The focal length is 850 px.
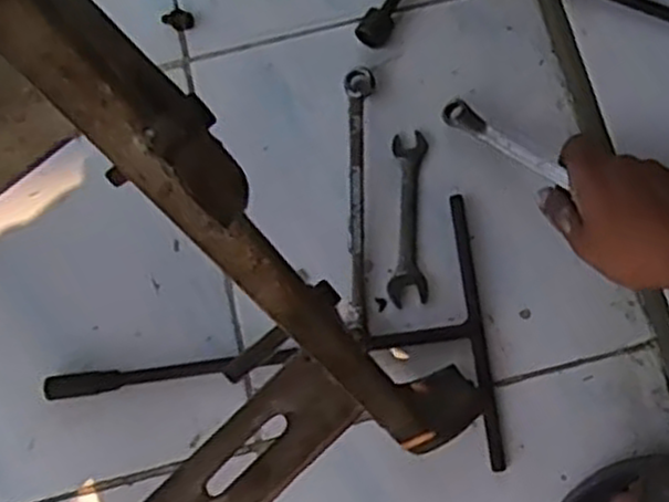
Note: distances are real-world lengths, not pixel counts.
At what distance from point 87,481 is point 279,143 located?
0.274 meters

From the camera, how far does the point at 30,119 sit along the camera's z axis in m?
0.260

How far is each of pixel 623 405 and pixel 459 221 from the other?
0.568 feet

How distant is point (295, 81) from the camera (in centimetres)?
66.4

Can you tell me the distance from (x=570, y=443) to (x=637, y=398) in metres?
0.056

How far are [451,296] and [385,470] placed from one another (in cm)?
12.8

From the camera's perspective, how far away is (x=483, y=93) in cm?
64.2

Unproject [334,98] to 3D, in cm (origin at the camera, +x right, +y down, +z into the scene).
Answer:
(0.0, -11.8, 66.0)

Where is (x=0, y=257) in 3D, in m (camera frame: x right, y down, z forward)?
(-0.245, 0.004, 0.666)

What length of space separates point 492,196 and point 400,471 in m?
0.206

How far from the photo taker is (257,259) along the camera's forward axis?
0.346 m

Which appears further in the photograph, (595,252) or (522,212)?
(522,212)

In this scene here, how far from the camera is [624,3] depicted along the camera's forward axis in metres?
0.601

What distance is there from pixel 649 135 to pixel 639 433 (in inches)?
8.26

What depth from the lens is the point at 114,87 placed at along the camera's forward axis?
10.52 inches

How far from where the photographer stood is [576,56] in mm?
606

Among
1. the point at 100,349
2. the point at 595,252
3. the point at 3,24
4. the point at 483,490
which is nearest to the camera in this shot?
the point at 3,24

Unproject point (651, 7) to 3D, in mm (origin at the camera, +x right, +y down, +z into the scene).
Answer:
(233, -179, 596)

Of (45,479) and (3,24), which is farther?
(45,479)

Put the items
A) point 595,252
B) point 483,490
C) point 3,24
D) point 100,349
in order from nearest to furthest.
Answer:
point 3,24 → point 595,252 → point 483,490 → point 100,349

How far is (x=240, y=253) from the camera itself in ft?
1.108

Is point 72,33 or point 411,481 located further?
point 411,481

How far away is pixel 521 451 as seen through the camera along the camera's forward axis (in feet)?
1.886
